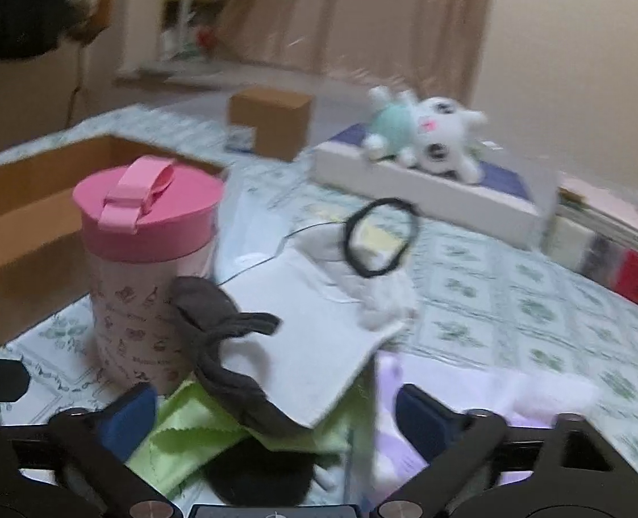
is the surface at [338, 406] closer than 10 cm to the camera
no
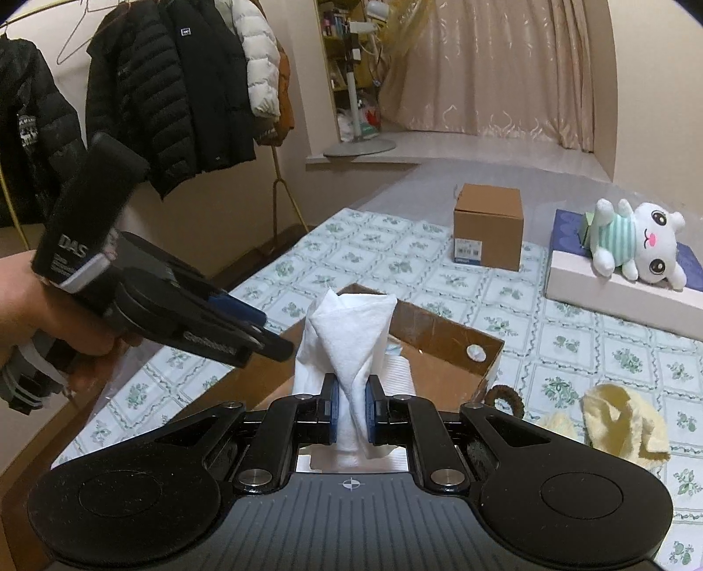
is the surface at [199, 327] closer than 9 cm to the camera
no
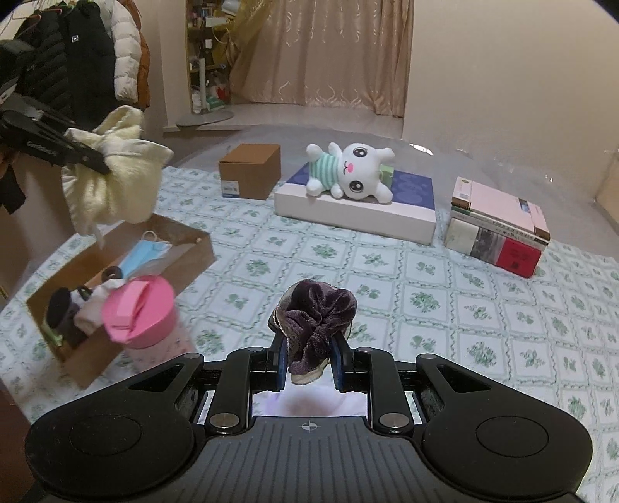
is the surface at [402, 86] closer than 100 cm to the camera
no
